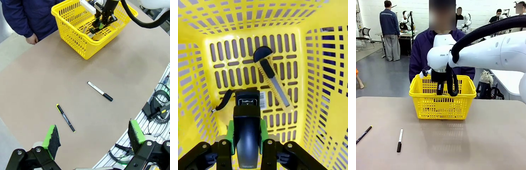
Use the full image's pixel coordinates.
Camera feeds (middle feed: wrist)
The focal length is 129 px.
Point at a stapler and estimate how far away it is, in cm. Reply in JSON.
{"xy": [246, 125], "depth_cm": 11.7}
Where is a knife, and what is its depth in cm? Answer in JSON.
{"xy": [274, 79], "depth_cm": 23.3}
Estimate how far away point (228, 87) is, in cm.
24.9
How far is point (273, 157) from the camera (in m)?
0.081
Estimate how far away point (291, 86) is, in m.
0.249
